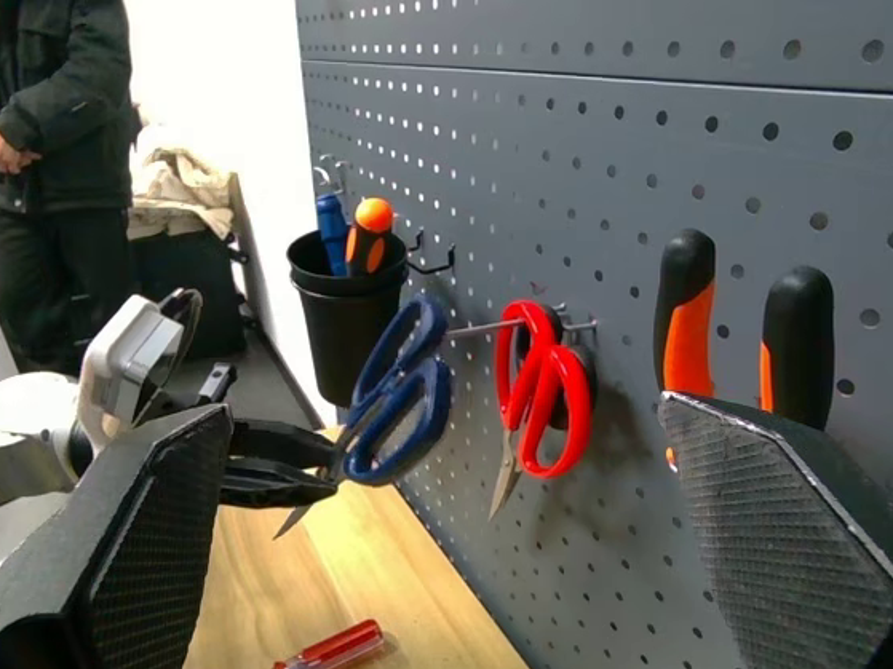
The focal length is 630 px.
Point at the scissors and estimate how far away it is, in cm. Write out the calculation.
Location: (403, 376)
Opposite edges: (369, 484), (440, 307)
Size in pixels = sqrt((440 - 369)^2 + (484 - 307)^2) = 191 px
Actual size: about 8.4 cm
Depth = focal length * actual size / size in pixels = 630 * 8.4 / 191 = 27.7 cm
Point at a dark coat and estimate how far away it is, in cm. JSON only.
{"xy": [34, 67], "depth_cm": 121.6}
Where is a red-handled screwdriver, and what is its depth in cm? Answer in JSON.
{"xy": [328, 658], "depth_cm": 43.7}
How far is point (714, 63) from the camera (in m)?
0.21
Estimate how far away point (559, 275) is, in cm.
31.1
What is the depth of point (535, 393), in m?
0.29
